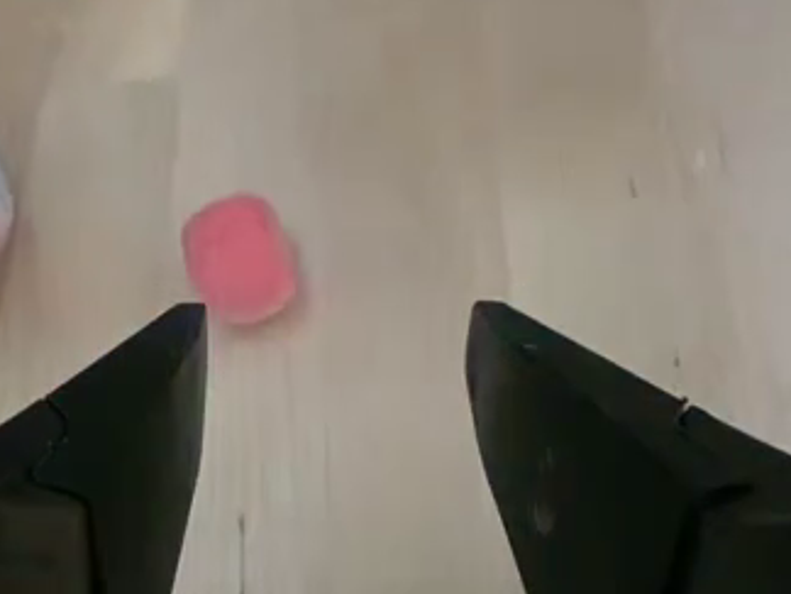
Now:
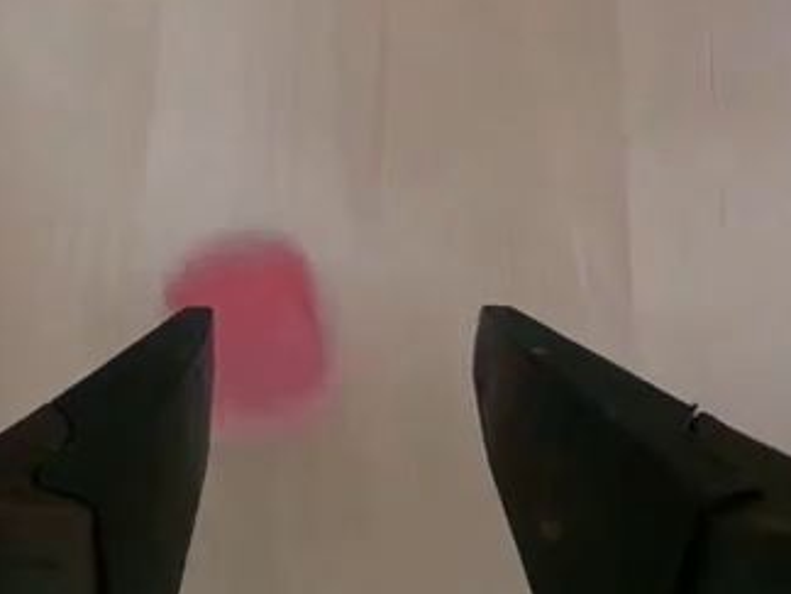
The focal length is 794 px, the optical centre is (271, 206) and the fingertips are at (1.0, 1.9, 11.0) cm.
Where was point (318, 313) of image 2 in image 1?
[283, 243]
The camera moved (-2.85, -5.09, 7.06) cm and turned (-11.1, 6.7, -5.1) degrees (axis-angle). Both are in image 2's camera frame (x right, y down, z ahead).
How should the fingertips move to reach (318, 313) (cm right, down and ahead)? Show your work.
In image 1: (283, 243)
Lens distortion: small
Without the rotation = (283, 243) rotated by (11.1, -6.7, 5.1) degrees = (193, 85)
Shift in y = 85 - 313 = -228 px
Pixels from centre = 85 - 206 = -121 px
Depth = (focal length * move down - pixels from centre * move ahead) / shift = (794 * (-5.09) - (-121) * 7.06) / (-228) = (-4041.46 - (-854.26)) / (-228) = -3187.2 / (-228) = 14.0 cm
Right of the camera = (x - centre x) * depth / focal length = (318 - 271) * 14.0 / 794 = 0.8 cm
Down from the camera = (y - centre y) * depth / focal length = (313 - 206) * 14.0 / 794 = 1.9 cm
Offset = (right, down, depth) - fingertips = (0.8, 1.9, 14.0) - (1.0, 1.9, 11.0) = (-0.2, 0.0, 3.0) cm
Would closing now pinch that exact spot? no
